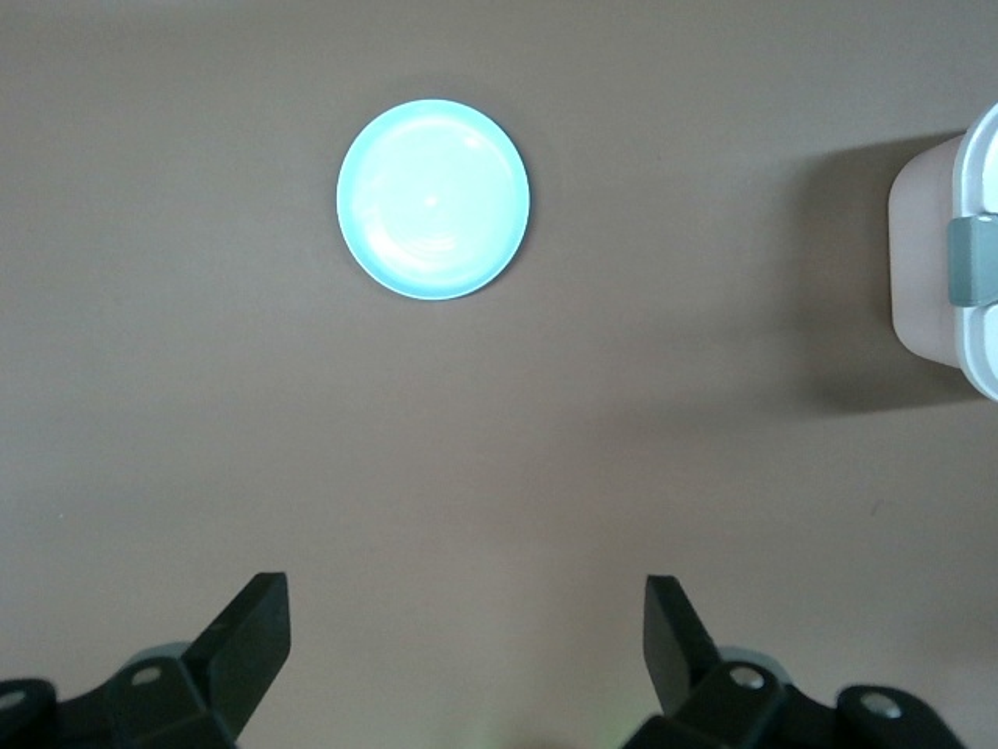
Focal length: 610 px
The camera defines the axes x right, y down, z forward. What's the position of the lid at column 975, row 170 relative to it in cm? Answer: [33.5, -14.9, 42.6]
